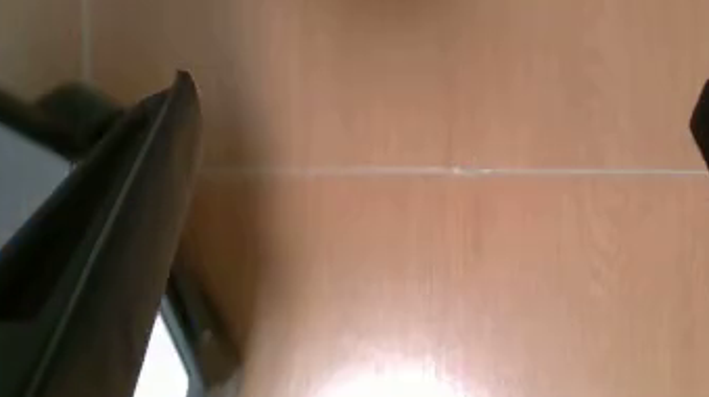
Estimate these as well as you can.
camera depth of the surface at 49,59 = 674 mm
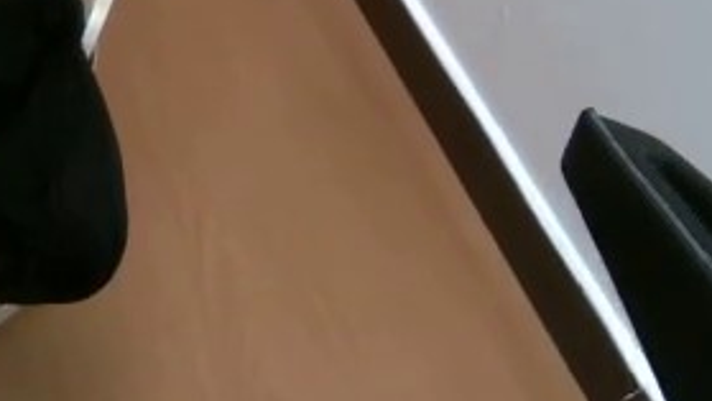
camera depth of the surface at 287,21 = 1001 mm
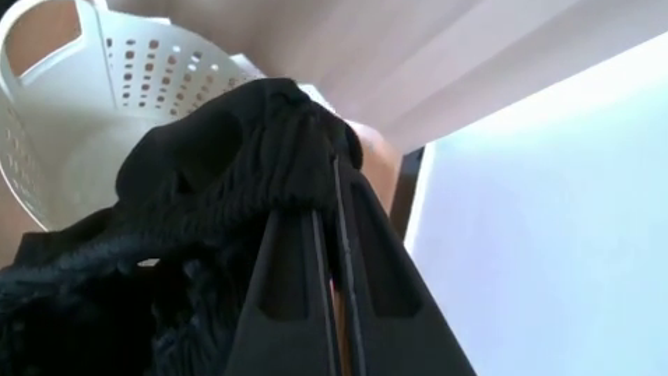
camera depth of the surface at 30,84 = 578 mm
